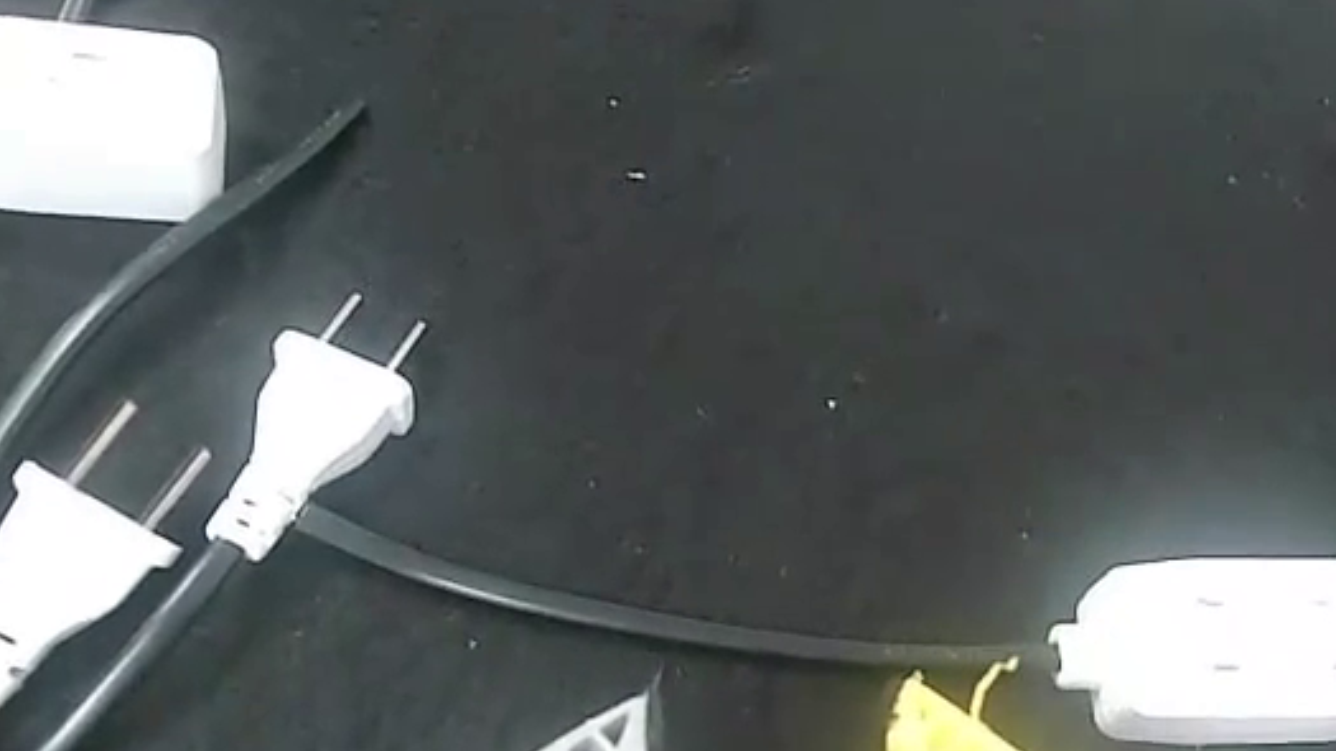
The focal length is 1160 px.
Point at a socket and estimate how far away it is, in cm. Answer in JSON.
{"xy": [1232, 652], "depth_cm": 20.5}
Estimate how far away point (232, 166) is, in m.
0.232
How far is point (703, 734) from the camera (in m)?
0.200
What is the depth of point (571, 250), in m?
0.239
